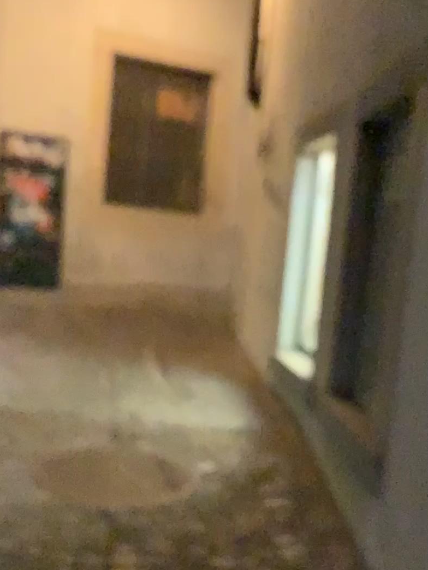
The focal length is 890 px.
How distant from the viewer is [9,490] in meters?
3.41

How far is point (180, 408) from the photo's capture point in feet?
15.8

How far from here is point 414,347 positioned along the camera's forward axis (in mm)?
2665

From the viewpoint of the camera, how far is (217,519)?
10.8ft

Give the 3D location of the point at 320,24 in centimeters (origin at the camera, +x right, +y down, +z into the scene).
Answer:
(55, -136, 483)

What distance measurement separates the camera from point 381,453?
2928 millimetres

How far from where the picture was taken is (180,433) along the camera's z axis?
14.4 feet

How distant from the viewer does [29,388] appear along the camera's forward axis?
16.0 feet

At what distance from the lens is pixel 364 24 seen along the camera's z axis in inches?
154

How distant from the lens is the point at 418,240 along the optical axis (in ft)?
8.93
